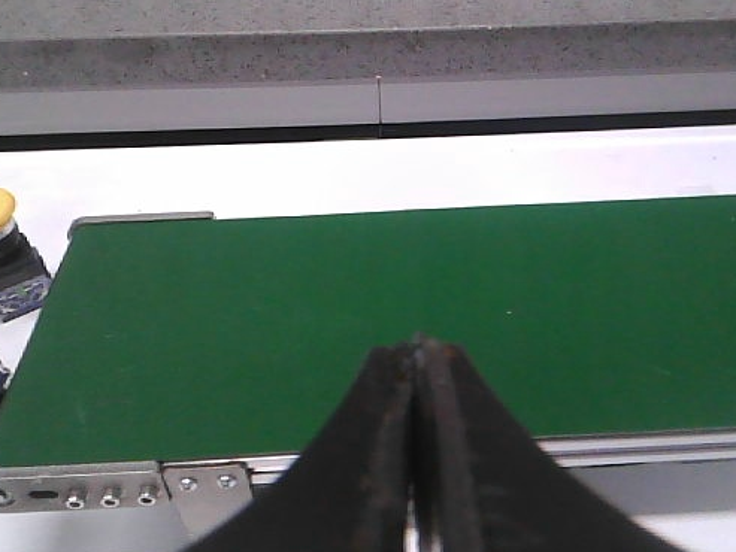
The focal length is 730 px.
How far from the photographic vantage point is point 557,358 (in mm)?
336

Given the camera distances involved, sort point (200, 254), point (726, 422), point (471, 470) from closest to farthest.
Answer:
point (471, 470)
point (726, 422)
point (200, 254)

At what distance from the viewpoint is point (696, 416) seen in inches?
12.29

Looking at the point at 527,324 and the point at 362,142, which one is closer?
the point at 527,324

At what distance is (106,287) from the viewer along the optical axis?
383mm

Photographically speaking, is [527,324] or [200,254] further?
[200,254]

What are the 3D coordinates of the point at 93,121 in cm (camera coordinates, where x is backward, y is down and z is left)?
(-57.5, -12.0, 21.2)

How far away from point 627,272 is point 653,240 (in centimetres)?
2.9

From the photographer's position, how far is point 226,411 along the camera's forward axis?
327 mm

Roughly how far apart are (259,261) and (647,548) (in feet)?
1.109

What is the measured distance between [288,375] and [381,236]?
0.100 meters

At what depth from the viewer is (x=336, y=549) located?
0.211 feet

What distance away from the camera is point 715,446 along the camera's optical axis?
1.029 feet

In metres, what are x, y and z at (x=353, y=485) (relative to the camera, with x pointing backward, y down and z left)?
(-0.074, 0.021, 0.001)

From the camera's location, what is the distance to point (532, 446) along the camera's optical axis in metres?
0.081

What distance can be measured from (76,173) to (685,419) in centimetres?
45.3

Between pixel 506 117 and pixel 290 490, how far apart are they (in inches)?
21.11

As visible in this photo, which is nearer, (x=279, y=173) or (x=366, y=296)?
(x=366, y=296)

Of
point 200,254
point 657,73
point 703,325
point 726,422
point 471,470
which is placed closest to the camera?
point 471,470

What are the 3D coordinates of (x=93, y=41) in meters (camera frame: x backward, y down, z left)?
(-0.512, -0.163, 0.190)

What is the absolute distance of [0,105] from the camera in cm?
56.1

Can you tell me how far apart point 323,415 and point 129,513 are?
0.120m

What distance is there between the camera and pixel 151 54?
520 millimetres
